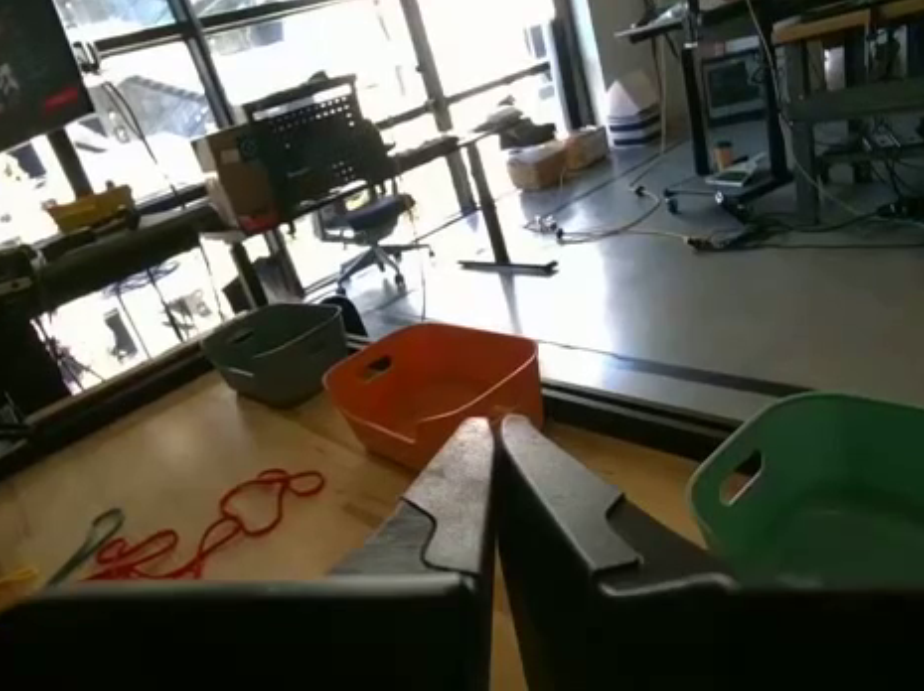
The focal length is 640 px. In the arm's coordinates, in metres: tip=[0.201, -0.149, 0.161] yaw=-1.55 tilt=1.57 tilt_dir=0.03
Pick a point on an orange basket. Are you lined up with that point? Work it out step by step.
Orange basket: pixel (442, 374)
Spot straight below the gripper: below the picture
Gap right in the picture ≈ -0.053 m
Gap up in the picture ≈ 0.375 m
Picture right, in the arm's axes = (cos(yaw), sin(yaw)) = (cos(-1.55), sin(-1.55)) = (0.021, -1.000)
Picture up, in the arm's axes = (-sin(yaw), cos(yaw)) = (1.000, 0.021)
Move = gap right * picture right + gap up * picture up = -0.053 * (0.021, -1.000) + 0.375 * (1.000, 0.021) = (0.374, 0.061) m
New position = tip + move = (0.201, -0.149) + (0.374, 0.061) = (0.575, -0.088) m
Distance to move = sqrt(0.374^2 + 0.061^2) = 0.379 m
Lined up (within 0.02 m)? 0.379 >= 0.02, so no
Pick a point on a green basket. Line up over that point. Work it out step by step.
Green basket: pixel (901, 495)
Spot straight below the gripper: below the picture
Gap right in the picture ≈ 0.150 m
Gap up in the picture ≈ 0.136 m
Picture right, in the arm's axes = (cos(yaw), sin(yaw)) = (cos(-1.55), sin(-1.55)) = (0.021, -1.000)
Picture up, in the arm's axes = (-sin(yaw), cos(yaw)) = (1.000, 0.021)
Move = gap right * picture right + gap up * picture up = 0.150 * (0.021, -1.000) + 0.136 * (1.000, 0.021) = (0.139, -0.147) m
New position = tip + move = (0.201, -0.149) + (0.139, -0.147) = (0.340, -0.296) m
Distance to move = sqrt(0.139^2 + (-0.147)^2) = 0.202 m
Lined up before moving (within 0.02 m)? 0.202 >= 0.02, so no
